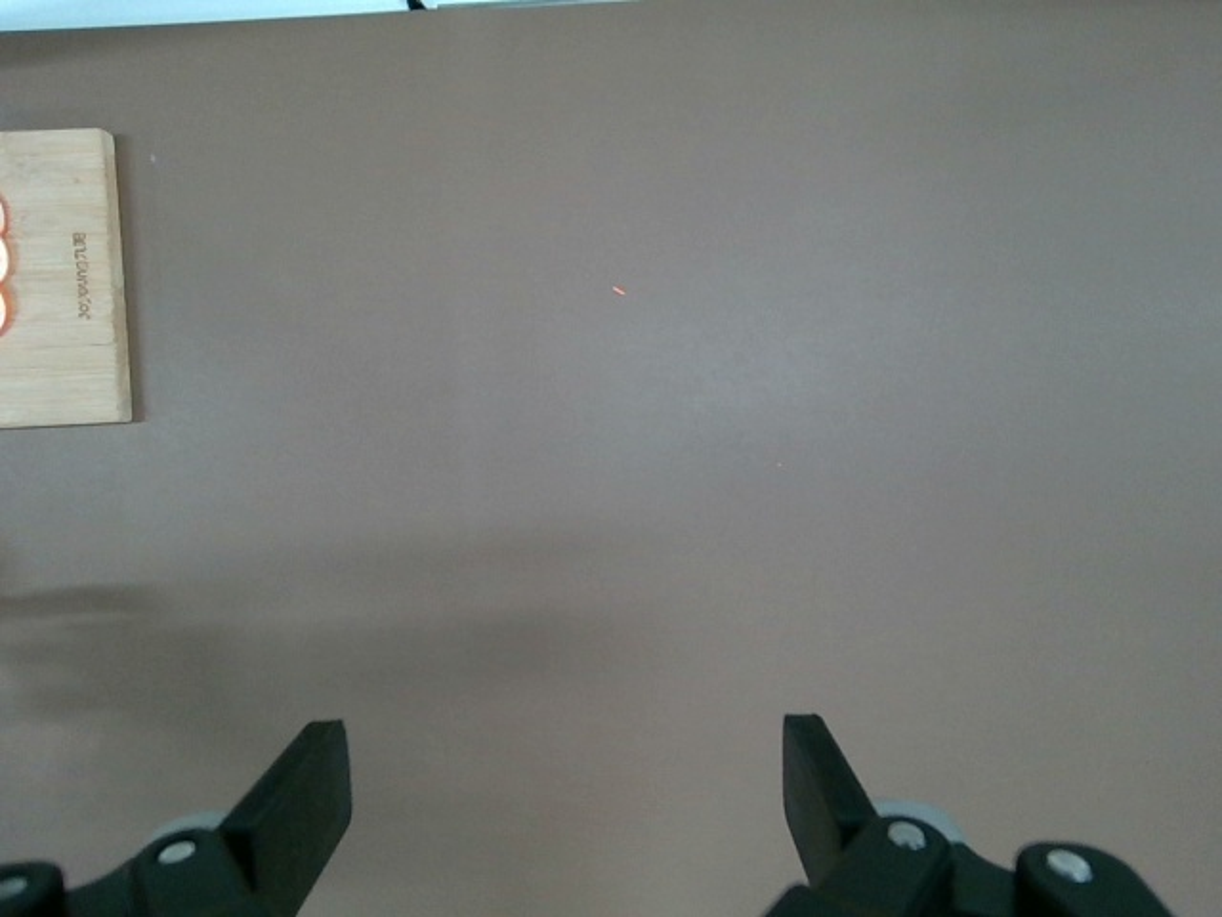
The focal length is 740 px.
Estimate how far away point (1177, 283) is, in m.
0.610
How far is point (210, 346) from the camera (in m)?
0.617
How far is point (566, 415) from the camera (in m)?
0.618
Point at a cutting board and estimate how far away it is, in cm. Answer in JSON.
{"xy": [65, 373], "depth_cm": 59.9}
